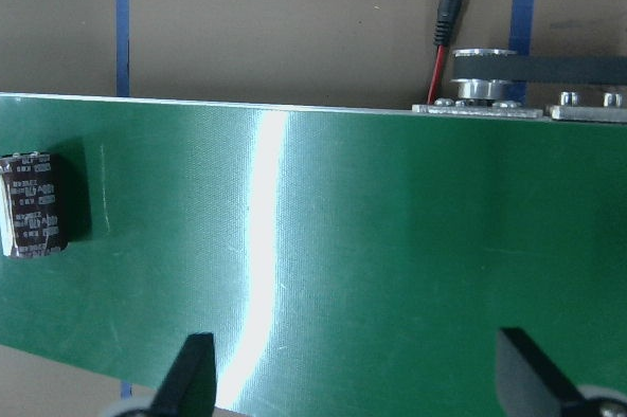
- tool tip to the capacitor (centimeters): 18.3
